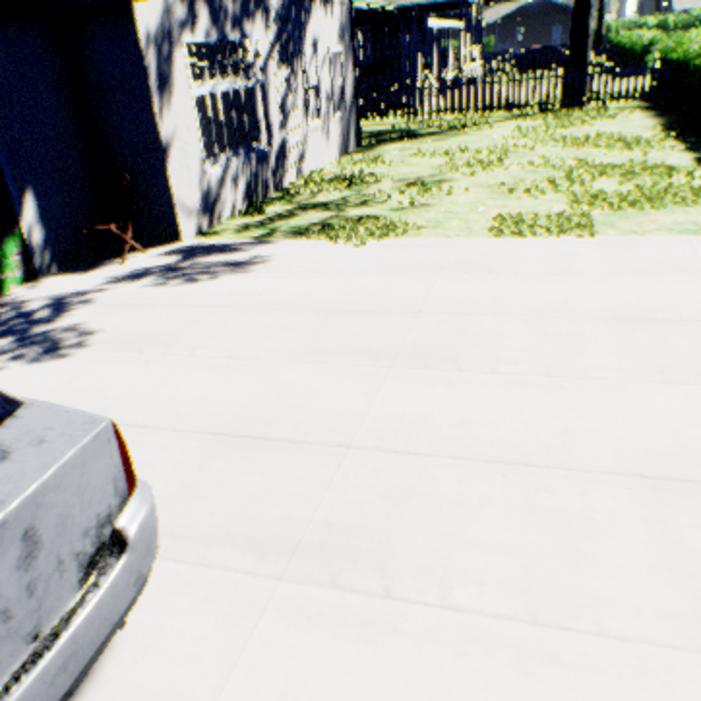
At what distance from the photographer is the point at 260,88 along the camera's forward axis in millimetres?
12576

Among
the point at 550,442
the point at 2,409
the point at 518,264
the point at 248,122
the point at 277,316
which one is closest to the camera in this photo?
the point at 2,409

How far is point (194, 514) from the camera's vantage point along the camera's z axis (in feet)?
12.1

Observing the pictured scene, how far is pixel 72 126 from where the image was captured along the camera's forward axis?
30.7 feet

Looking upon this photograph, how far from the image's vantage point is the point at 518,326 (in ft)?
19.2

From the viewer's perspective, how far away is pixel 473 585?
300 centimetres

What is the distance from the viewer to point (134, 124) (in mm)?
9394

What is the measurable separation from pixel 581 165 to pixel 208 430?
35.6ft

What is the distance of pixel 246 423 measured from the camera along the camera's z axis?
15.2 feet

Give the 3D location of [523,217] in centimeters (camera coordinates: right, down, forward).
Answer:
(260, -195, 959)

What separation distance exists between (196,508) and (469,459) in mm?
1756

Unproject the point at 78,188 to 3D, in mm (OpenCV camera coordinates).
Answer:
(-4099, -2395, 9465)

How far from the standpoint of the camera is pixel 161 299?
7.49m

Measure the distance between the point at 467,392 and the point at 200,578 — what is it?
2502 mm

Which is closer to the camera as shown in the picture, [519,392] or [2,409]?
[2,409]

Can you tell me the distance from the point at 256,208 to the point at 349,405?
312 inches

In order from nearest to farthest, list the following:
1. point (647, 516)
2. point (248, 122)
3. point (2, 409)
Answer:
point (2, 409)
point (647, 516)
point (248, 122)

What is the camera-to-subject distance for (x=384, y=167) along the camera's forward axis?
15015mm

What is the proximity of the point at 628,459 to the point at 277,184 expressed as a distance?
1090 centimetres

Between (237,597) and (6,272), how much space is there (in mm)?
6970

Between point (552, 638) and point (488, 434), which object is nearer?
point (552, 638)

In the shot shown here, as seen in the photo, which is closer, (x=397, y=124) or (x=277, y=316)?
(x=277, y=316)

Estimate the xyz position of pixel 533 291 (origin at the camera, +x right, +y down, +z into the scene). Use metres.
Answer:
(1.93, -0.60, 6.67)
